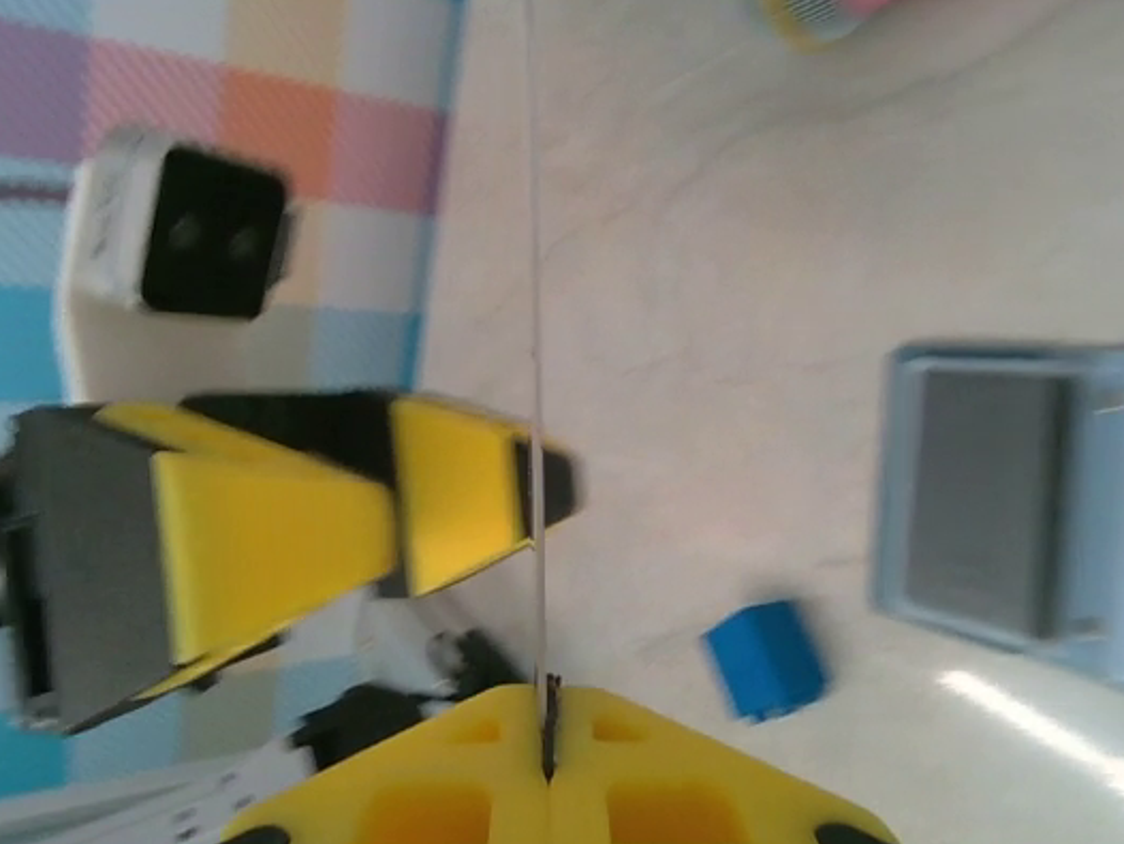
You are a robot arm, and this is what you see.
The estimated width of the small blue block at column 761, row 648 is 0.041 meters.
